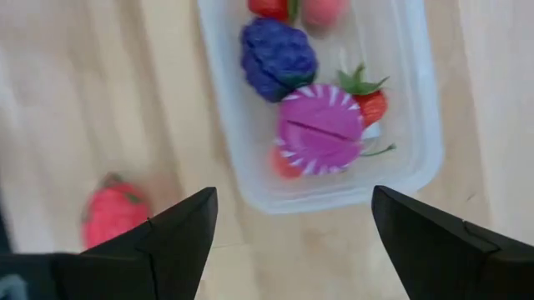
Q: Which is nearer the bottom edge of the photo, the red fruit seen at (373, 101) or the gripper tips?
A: The gripper tips are closer to the bottom edge than the red fruit seen at (373, 101).
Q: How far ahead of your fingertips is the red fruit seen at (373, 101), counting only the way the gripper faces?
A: 8.2 centimetres forward.
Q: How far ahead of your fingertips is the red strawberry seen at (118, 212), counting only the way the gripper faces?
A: 7.8 centimetres forward.
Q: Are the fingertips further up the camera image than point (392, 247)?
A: Yep.
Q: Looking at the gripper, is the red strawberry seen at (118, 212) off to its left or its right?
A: For the red strawberry seen at (118, 212), it's left.
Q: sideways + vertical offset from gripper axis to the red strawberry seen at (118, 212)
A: Go 12.4 centimetres left and 5.9 centimetres down.
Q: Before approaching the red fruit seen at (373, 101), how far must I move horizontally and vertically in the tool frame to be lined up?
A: You'd move 5.8 centimetres right and 2.4 centimetres up.
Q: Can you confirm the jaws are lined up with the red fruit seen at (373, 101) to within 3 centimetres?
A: Nope
